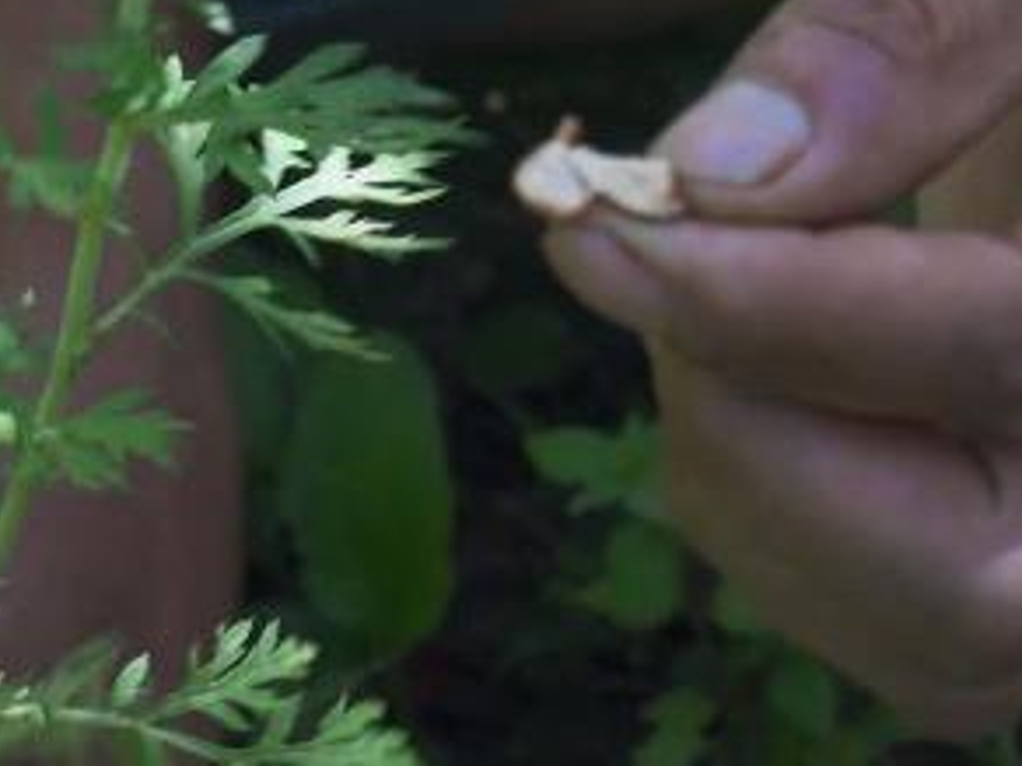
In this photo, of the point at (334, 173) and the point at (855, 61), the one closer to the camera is the point at (334, 173).
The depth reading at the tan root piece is seventy-five centimetres.
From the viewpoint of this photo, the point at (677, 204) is seventy-five centimetres away.
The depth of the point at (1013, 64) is seventy-six centimetres.
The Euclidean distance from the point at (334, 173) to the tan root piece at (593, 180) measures eighteen centimetres.
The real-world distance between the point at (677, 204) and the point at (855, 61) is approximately three centimetres.
